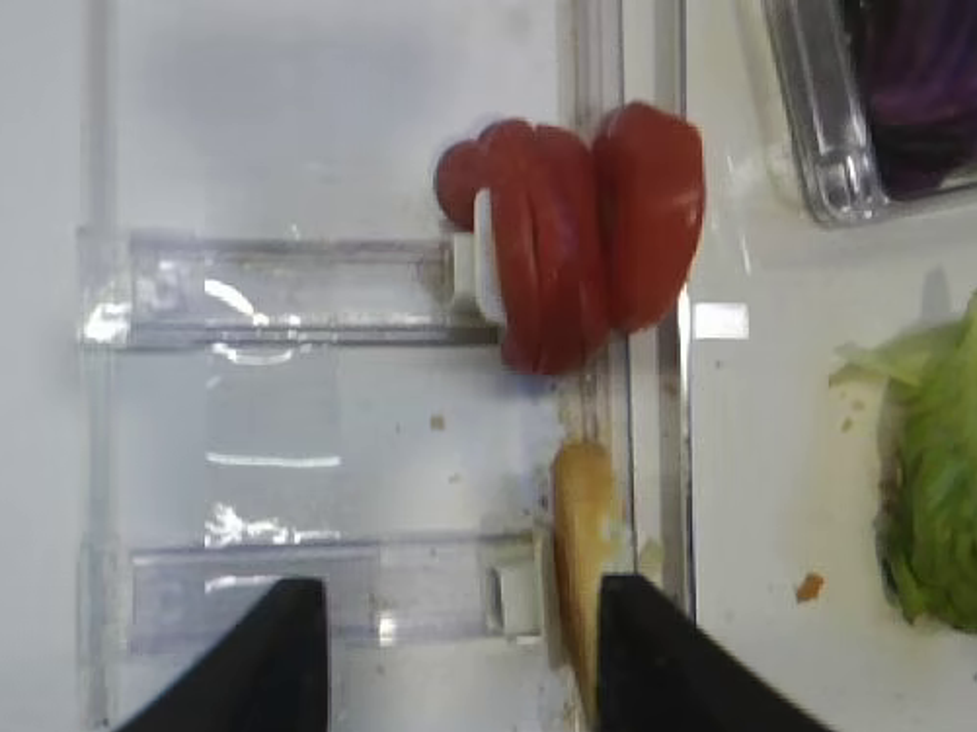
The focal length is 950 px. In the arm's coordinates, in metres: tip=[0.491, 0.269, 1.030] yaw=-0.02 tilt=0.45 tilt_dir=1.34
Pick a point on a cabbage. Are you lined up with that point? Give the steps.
Cabbage: at (942, 59)
Where the gripper would land: (392, 547)
Offset right in the picture ≈ 0.184 m
Offset up in the picture ≈ 0.163 m
Picture right, in the arm's axes = (cos(yaw), sin(yaw)) = (cos(-0.02), sin(-0.02)) = (1.000, -0.020)
Picture up, in the arm's axes = (-sin(yaw), cos(yaw)) = (0.020, 1.000)
Move = offset right · picture right + offset up · picture up = 0.184 · (1.000, -0.020) + 0.163 · (0.020, 1.000) = (0.187, 0.159) m
Goal = tip + move = (0.491, 0.269) + (0.187, 0.159) = (0.678, 0.428) m
Length of the move = √(0.187² + 0.159²) = 0.245 m
Lined up (within 0.02 m)? 0.245 ≥ 0.02, so no
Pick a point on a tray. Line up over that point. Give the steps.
Tray: at (767, 647)
Where the gripper would land: (392, 547)
Offset right in the picture ≈ 0.133 m
Offset up in the picture ≈ -0.036 m
Picture right, in the arm's axes = (cos(yaw), sin(yaw)) = (cos(-0.02), sin(-0.02)) = (1.000, -0.020)
Picture up, in the arm's axes = (-sin(yaw), cos(yaw)) = (0.020, 1.000)
Move = offset right · picture right + offset up · picture up = 0.133 · (1.000, -0.020) + (-0.036) · (0.020, 1.000) = (0.132, -0.039) m
Goal = tip + move = (0.491, 0.269) + (0.132, -0.039) = (0.623, 0.230) m
Length of the move = √(0.132² + (-0.039)²) = 0.138 m
Already lined up (within 0.02 m)? 0.138 ≥ 0.02, so no
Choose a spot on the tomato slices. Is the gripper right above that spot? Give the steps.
Tomato slices: at (582, 235)
Where the gripper would land: (392, 547)
Offset right in the picture ≈ 0.054 m
Offset up in the picture ≈ 0.094 m
Picture right, in the arm's axes = (cos(yaw), sin(yaw)) = (cos(-0.02), sin(-0.02)) = (1.000, -0.020)
Picture up, in the arm's axes = (-sin(yaw), cos(yaw)) = (0.020, 1.000)
Move = offset right · picture right + offset up · picture up = 0.054 · (1.000, -0.020) + 0.094 · (0.020, 1.000) = (0.056, 0.093) m
Goal = tip + move = (0.491, 0.269) + (0.056, 0.093) = (0.547, 0.362) m
Length of the move = √(0.056² + 0.093²) = 0.109 m
Lined up (within 0.02 m)? 0.109 ≥ 0.02, so no
